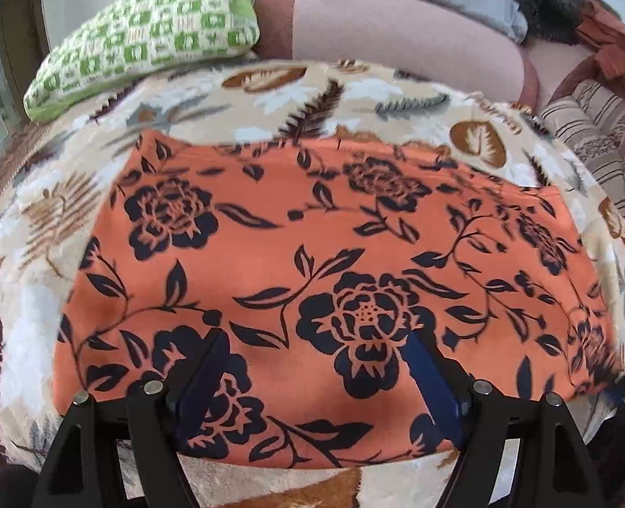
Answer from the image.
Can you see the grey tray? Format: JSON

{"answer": false}

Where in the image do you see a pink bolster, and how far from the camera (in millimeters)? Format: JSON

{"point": [397, 33], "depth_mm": 443}

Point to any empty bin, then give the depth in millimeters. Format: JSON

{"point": null, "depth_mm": null}

